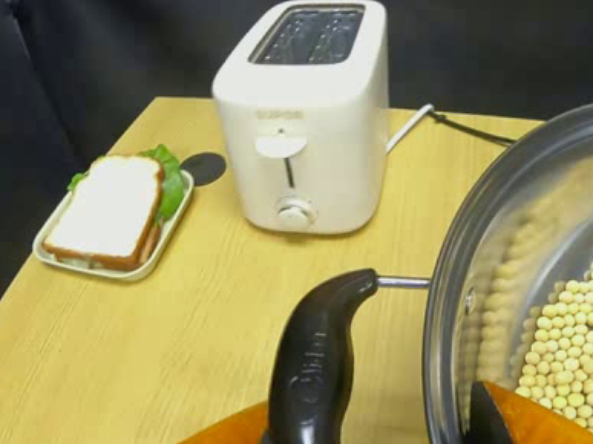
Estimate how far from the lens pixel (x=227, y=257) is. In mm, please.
Approximately 414 millimeters.

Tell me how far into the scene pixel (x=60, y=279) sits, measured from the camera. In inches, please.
Approximately 16 inches.

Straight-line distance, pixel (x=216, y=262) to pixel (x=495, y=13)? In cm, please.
Approximately 48 centimeters.

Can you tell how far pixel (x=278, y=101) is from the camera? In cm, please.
Approximately 32 centimeters.

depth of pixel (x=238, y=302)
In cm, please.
Approximately 38 centimeters.

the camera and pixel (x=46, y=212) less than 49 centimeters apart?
No.

